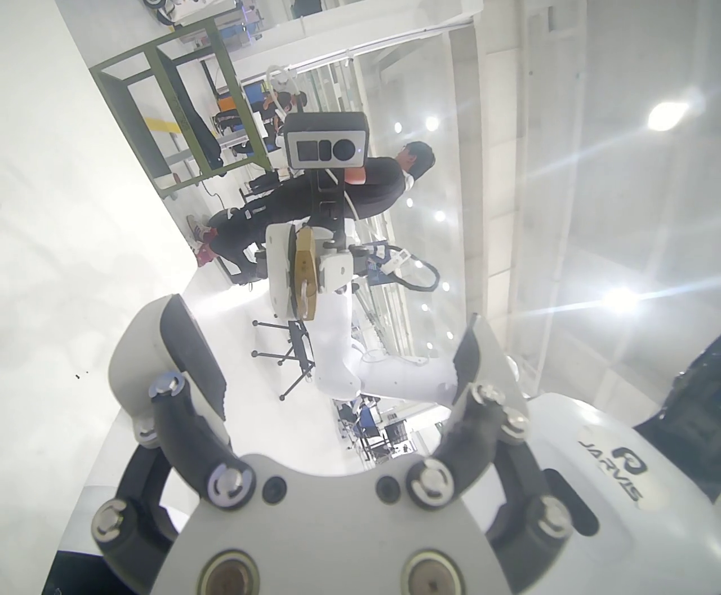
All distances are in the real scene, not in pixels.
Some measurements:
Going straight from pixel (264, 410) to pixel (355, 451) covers 365 centimetres.
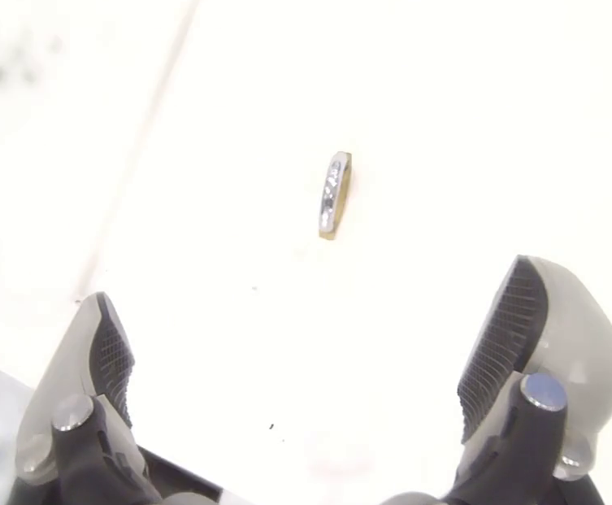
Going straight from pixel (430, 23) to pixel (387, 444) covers 25 centimetres.
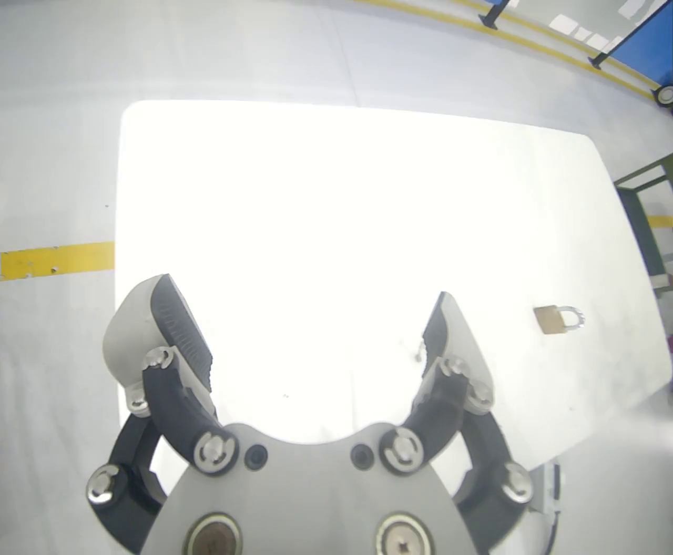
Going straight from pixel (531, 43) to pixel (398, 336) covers 298 centimetres.
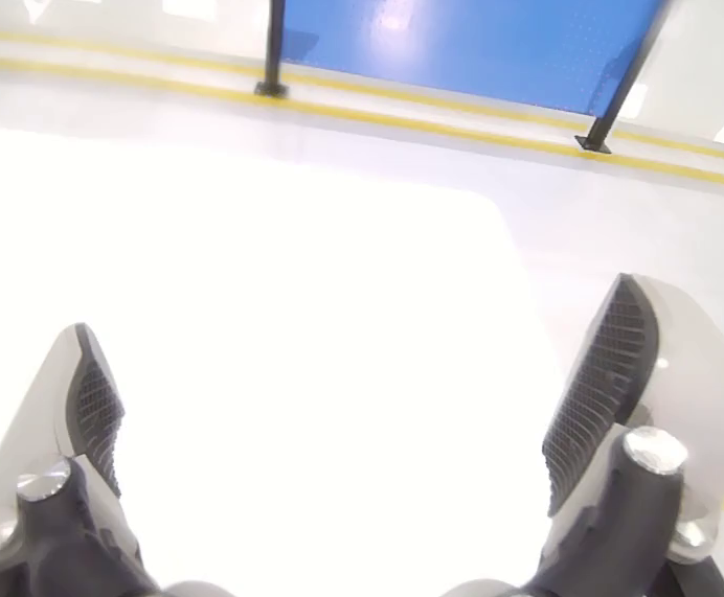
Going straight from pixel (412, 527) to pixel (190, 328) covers 20 centimetres.
